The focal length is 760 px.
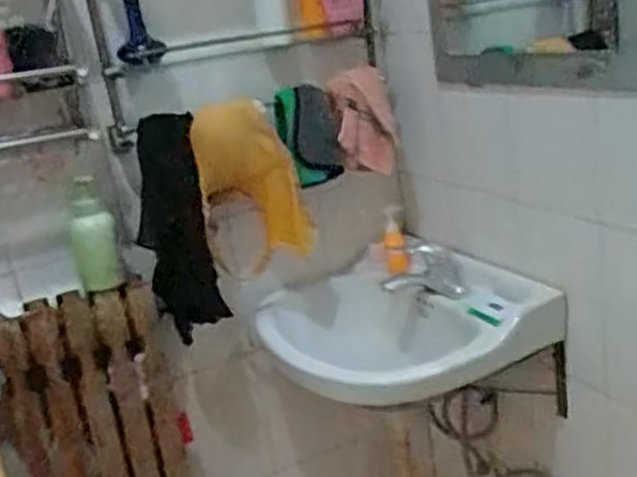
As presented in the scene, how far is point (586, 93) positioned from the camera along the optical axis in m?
1.14

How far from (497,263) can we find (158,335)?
0.65m

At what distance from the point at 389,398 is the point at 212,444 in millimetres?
576

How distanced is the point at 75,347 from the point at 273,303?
0.41m

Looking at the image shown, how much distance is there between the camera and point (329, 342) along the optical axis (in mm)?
1583

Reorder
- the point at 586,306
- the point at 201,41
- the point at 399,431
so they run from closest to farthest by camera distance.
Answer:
the point at 586,306 < the point at 201,41 < the point at 399,431

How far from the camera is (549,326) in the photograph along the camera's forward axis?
1287 mm

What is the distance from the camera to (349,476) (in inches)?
65.33

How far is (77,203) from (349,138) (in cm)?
52.1

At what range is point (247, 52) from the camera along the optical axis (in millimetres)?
1389

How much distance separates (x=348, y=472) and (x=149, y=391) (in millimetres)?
499

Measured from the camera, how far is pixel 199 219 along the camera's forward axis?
143.6 cm

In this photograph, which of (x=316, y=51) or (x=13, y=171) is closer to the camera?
(x=13, y=171)

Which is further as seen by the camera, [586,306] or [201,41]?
[201,41]

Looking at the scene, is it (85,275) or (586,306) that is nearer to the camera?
(586,306)

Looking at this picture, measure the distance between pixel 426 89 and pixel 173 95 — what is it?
1.571ft

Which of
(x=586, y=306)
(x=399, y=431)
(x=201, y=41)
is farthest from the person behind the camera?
(x=399, y=431)

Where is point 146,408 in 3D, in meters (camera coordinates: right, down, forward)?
(-0.317, 0.312, 1.421)

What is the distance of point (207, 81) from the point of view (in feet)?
4.49

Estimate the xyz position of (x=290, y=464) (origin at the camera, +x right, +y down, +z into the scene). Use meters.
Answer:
(-0.060, 0.498, 1.684)

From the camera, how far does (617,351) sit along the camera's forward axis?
119.8 centimetres

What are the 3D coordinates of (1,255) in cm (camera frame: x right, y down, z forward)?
(-52.4, 2.7, 128.5)

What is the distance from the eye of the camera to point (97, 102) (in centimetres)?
132.2
